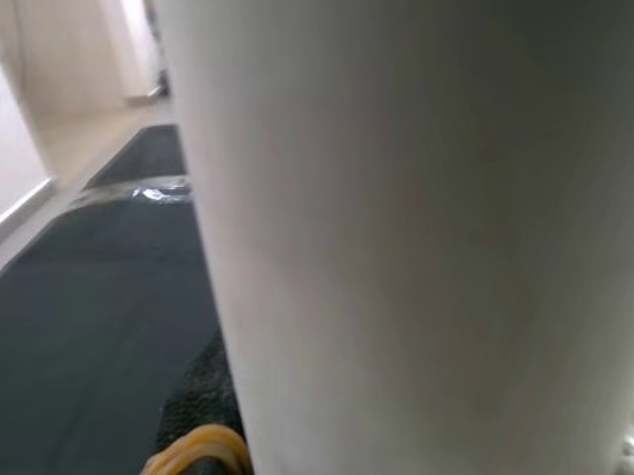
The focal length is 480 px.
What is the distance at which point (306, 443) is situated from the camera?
0.06 m

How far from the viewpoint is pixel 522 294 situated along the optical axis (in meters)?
0.05

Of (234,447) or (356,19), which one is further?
(234,447)

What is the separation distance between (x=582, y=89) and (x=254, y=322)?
0.139 ft

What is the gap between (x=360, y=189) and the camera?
46mm

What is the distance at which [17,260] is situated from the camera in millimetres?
490

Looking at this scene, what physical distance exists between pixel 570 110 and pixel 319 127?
0.072 ft

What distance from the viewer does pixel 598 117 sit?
1.62 inches

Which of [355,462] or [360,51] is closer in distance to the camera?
[360,51]

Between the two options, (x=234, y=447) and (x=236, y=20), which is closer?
(x=236, y=20)

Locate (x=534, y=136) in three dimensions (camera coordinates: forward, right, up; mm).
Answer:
(41, 19, 9)

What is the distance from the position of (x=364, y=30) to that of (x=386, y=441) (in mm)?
46

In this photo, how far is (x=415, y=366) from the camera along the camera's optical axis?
0.174 feet

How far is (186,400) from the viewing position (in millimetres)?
68

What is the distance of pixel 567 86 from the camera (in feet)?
0.13

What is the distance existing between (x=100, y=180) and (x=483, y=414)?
2.189ft

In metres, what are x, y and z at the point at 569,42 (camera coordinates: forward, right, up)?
(0.039, 0.021, 0.016)

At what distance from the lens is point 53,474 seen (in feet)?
0.95

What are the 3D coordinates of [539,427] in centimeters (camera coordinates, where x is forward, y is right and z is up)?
(5.6, 2.6, -2.3)

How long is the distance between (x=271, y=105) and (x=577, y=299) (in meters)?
0.04
